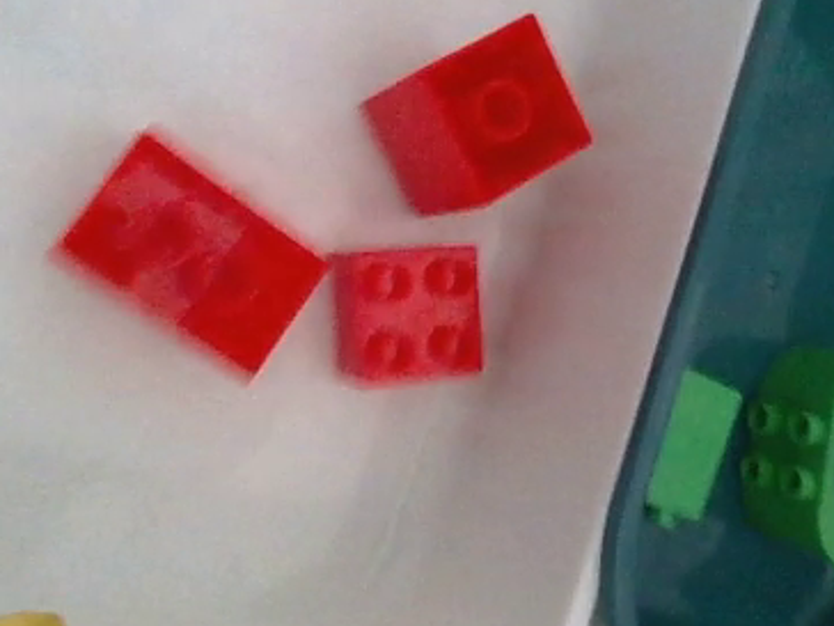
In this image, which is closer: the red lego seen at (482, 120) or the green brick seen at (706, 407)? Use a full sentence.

Of the red lego seen at (482, 120) and the green brick seen at (706, 407), the shallower in depth is the red lego.

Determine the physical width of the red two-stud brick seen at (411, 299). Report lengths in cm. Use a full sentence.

The red two-stud brick seen at (411, 299) is approximately 3.4 cm in width.

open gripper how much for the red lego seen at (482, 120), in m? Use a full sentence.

The red lego seen at (482, 120) is approximately 0.031 m in width.

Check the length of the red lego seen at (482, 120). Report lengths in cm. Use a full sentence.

The estimate for the length of the red lego seen at (482, 120) is 4.6 cm.

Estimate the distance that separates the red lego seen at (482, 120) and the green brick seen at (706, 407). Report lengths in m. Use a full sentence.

Going straight from the red lego seen at (482, 120) to the green brick seen at (706, 407) covers 0.109 m.

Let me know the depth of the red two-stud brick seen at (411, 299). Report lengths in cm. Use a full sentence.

The range from the camera to the red two-stud brick seen at (411, 299) is 21.2 cm.

